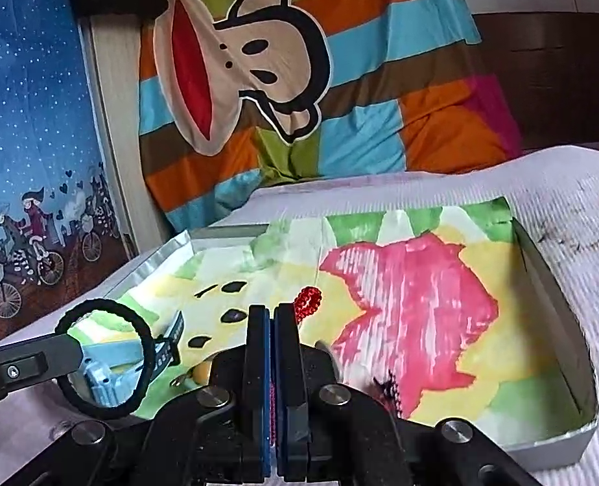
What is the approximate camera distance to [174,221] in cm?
140.6

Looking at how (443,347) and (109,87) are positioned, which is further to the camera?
(109,87)

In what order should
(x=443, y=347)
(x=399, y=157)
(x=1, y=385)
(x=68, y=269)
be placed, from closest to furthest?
(x=1, y=385), (x=443, y=347), (x=68, y=269), (x=399, y=157)

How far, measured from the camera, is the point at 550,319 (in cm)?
22.7

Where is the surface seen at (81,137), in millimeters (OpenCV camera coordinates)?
(-649, -310, 1032)

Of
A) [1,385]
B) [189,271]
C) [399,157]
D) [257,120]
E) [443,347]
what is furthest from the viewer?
[257,120]

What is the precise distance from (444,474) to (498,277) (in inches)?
10.53

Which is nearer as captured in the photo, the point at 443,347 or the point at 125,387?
the point at 125,387

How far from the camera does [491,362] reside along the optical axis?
22.4 centimetres

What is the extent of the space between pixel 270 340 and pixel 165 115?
4.596ft

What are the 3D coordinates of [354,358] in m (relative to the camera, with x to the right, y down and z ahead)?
(0.037, 0.076, 0.255)

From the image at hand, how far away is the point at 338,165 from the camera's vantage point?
1.189m

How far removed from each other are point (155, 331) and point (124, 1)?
122.6 centimetres

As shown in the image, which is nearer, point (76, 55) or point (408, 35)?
point (76, 55)

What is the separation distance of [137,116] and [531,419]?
148.0 centimetres

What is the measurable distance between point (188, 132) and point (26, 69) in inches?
23.96

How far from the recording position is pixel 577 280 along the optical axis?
248 millimetres

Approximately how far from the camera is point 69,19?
3.120ft

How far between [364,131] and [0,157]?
1.051 metres

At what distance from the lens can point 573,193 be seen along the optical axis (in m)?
0.329

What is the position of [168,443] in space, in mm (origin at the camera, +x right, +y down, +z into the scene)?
(-23, 38, 64)

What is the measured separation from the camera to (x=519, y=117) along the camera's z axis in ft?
4.266

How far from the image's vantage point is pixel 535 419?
17.3cm
